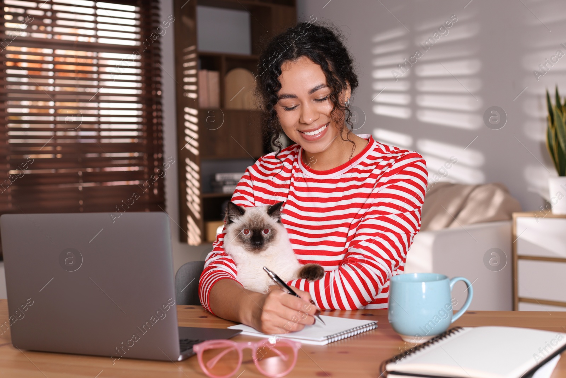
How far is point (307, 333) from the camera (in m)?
0.904
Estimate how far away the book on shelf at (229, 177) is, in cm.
414.8
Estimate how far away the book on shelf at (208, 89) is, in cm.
403.5
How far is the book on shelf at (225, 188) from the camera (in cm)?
409.4
